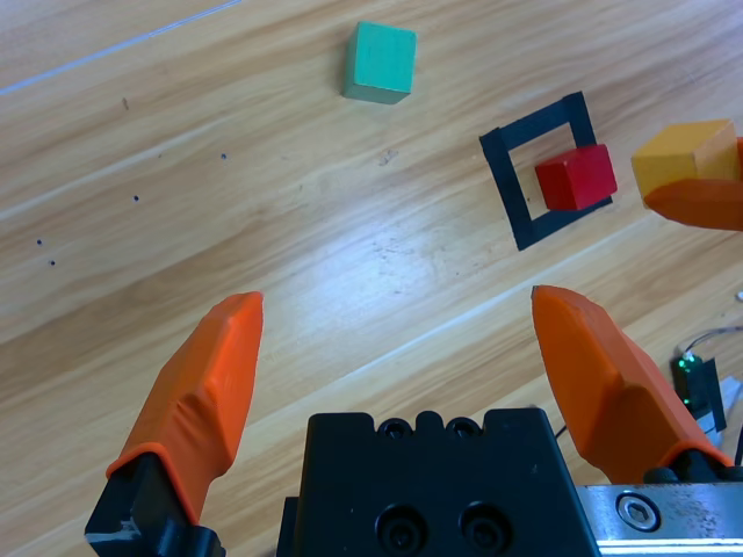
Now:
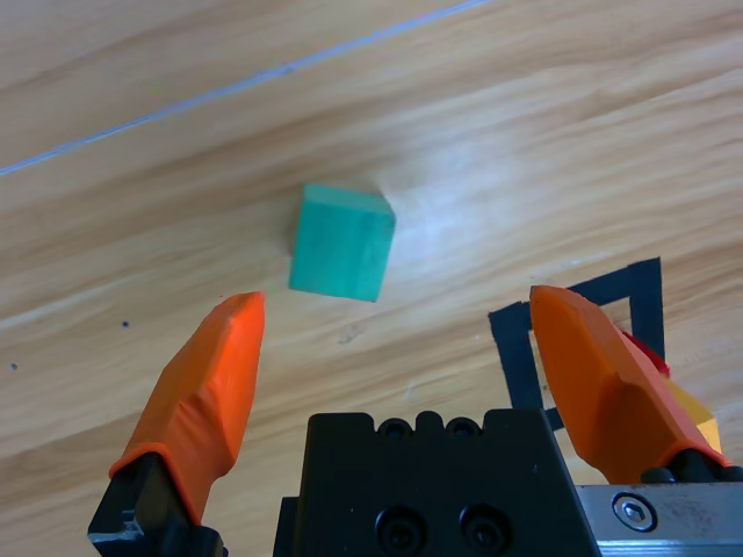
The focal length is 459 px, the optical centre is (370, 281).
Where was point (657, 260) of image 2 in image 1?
[580, 93]
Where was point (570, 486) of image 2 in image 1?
on the gripper
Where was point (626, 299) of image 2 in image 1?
[567, 124]
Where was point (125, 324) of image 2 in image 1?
[224, 156]
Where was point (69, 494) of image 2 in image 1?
[170, 326]
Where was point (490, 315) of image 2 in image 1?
[480, 138]
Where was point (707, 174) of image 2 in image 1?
[596, 31]
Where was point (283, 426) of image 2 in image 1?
[343, 243]
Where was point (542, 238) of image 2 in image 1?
[504, 78]
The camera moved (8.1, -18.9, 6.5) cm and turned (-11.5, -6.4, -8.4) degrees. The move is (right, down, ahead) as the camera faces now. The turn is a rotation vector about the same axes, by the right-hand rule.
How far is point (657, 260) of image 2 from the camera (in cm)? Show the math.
Same point in image 1: (580, 93)
Lens distortion: small
Without the rotation = (580, 93) rotated by (11.5, 6.4, 8.4) degrees = (712, 1)
Parallax in y = 1 − 260 = -259 px
Pixels from centre = 1 − 281 = -280 px
Depth = (focal length × move down − pixels from centre × move ahead) / parallax = (459 × (-18.9) − (-280) × 6.5) / (-259) = (-8675.1 − (-1820)) / (-259) = -6855.1 / (-259) = 26.5 cm
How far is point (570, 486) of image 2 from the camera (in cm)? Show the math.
Same point in image 1: it moves with the camera, so can't triangulate
Estimated depth ≈ 6.6 cm
